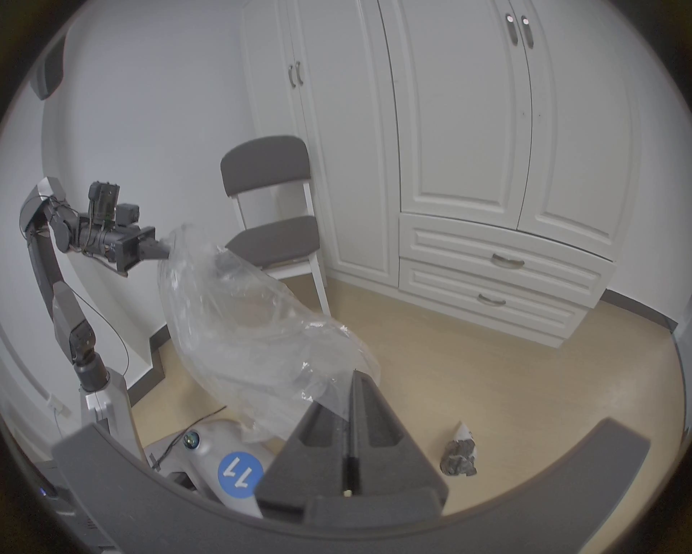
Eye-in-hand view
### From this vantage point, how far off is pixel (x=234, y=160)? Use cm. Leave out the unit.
63.2

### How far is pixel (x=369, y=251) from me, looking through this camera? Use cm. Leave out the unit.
85.0

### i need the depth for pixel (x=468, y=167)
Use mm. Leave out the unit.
440

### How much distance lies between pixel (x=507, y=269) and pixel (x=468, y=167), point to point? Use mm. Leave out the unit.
349

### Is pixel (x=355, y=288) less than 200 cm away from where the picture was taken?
Yes.

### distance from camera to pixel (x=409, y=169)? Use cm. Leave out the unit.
54.8

